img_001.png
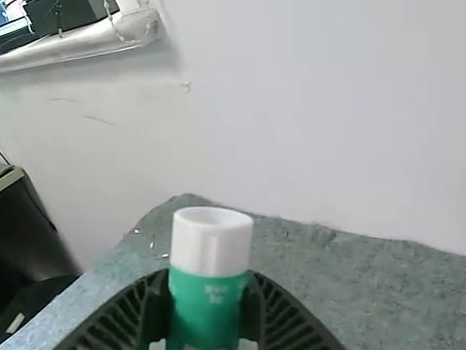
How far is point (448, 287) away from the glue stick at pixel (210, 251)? My estimate is 0.411 m.
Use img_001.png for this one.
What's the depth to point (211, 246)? 0.111 m from the camera.
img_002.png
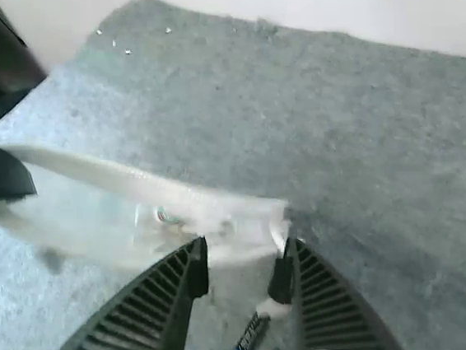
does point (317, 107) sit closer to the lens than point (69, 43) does Yep.
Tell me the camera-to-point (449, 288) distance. It's about 0.254 m away.
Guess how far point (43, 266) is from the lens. Its depth is about 0.358 m.
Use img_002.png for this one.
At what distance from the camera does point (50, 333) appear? The depth is 0.318 m.
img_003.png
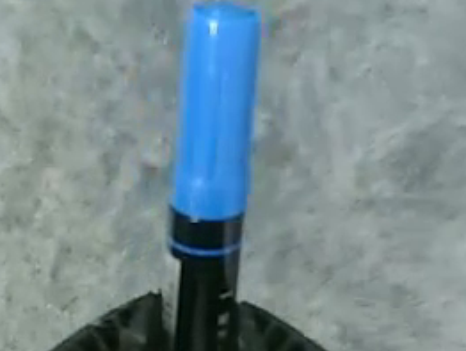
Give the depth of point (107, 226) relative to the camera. Point (107, 226) sits about 0.237 m away.
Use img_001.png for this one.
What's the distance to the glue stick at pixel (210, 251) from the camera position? That's 0.112 m.
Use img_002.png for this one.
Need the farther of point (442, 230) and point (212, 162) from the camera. The farther one is point (212, 162).
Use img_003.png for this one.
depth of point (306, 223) It's about 0.232 m away.
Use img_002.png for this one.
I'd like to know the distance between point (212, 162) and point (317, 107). roughly 0.121 m
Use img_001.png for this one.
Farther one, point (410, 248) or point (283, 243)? Looks like point (283, 243).
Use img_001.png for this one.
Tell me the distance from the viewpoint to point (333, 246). 0.546 m, roughly.
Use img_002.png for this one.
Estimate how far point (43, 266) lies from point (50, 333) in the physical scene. Around 0.068 m.
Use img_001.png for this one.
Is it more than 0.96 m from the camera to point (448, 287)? Nope.
